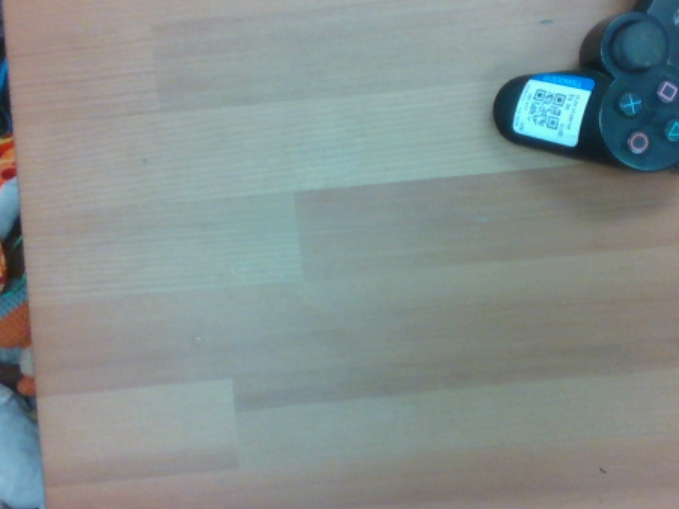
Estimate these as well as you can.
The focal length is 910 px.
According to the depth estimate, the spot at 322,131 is 501 mm from the camera.
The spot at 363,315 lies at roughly 502 mm from the camera.
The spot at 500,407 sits 498 mm from the camera.
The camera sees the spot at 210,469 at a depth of 509 mm.
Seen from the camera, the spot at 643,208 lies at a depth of 490 mm.
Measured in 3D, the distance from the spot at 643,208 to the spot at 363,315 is 163 mm.
